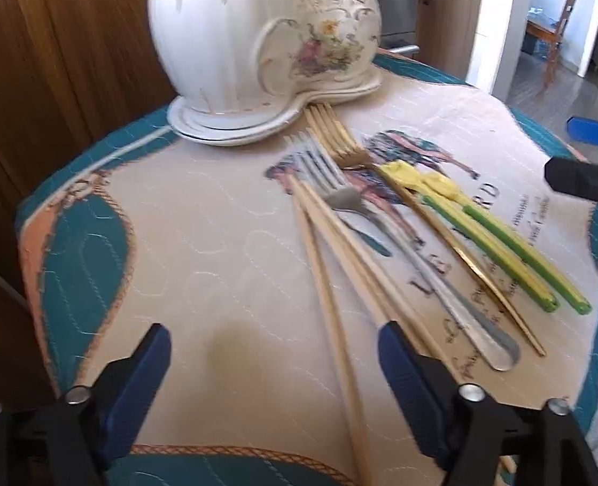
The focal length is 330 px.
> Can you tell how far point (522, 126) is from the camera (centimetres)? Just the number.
25.3
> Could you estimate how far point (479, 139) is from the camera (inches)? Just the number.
9.3
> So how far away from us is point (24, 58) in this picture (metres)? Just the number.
0.254
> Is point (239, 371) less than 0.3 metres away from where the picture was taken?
yes
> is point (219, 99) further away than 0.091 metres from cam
yes
